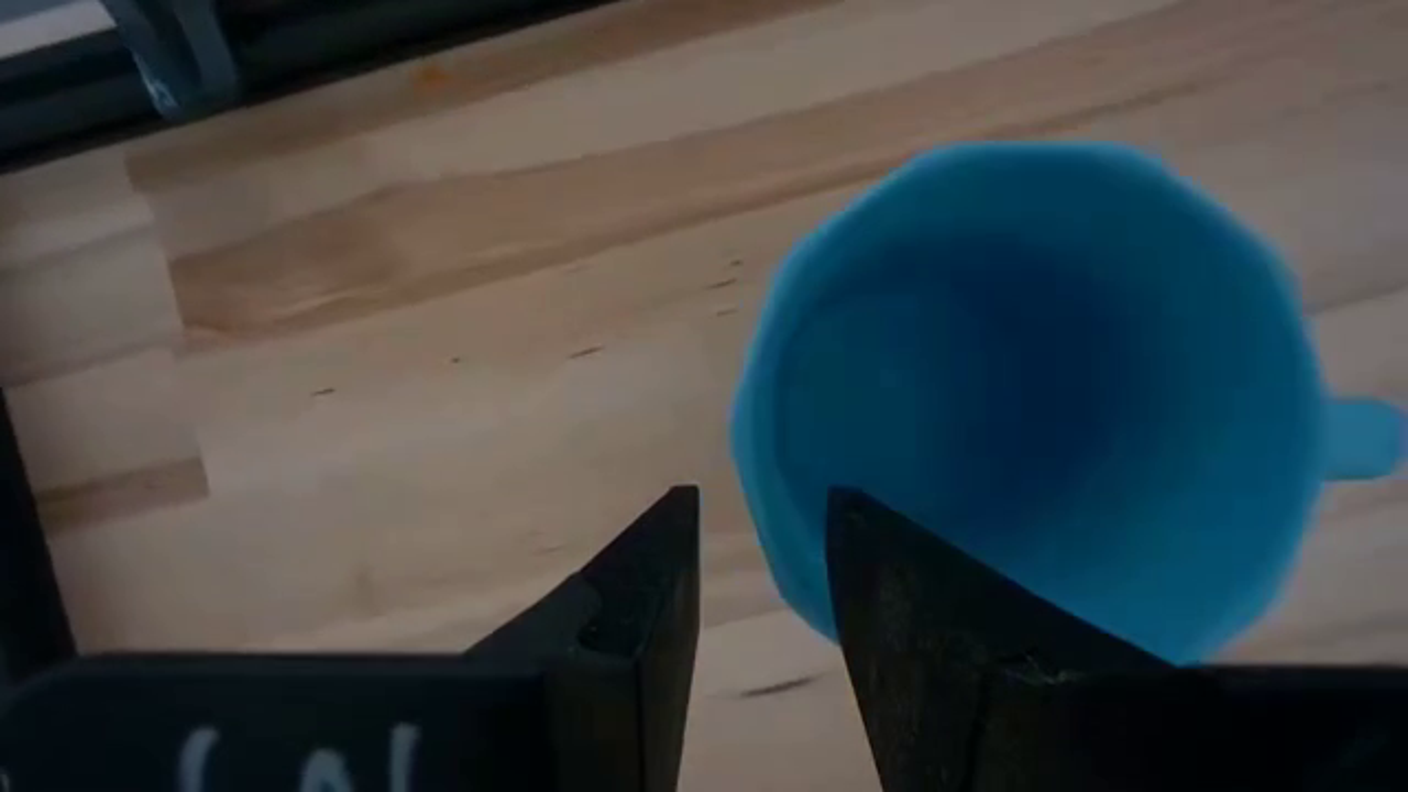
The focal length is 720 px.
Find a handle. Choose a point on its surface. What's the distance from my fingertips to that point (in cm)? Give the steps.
Where the fingertips would meet: pixel (775, 527), depth ~ 11.0 cm
Handle: pixel (1362, 432), depth ~ 12.2 cm
Forward = object depth - fingertip depth = 12.2 - 11.0 = 1.2 cm
Right of the fingertips ~ 10.3 cm
Down from the fingertips ~ -1.4 cm
Distance = sqrt(forward**2 + right**2 + down**2) = sqrt(1.2**2 + 10.3**2 + (-1.4)**2) = 10.5 cm
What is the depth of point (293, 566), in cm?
21.4
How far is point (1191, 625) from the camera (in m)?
0.112
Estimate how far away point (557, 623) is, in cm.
6.5
